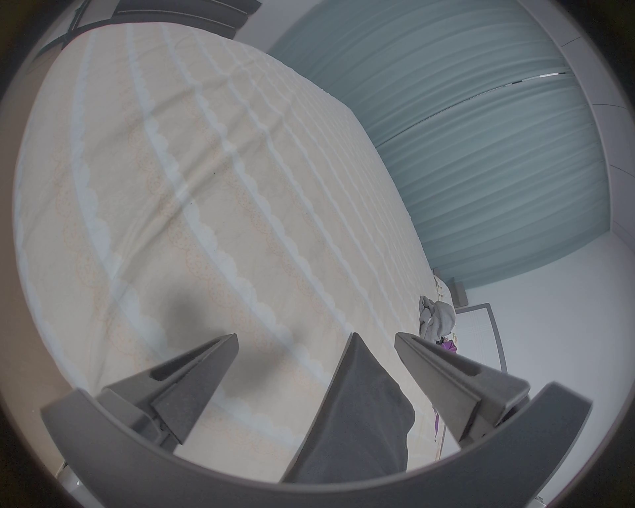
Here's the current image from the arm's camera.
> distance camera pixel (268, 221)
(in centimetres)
approx. 18.2 cm
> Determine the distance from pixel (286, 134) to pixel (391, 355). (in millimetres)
approx. 475 mm
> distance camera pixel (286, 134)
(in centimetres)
approx. 26.0 cm
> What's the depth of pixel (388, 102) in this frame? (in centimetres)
approx. 105.2 cm
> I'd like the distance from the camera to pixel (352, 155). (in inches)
approx. 20.2 in
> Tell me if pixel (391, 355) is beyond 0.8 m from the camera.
nope
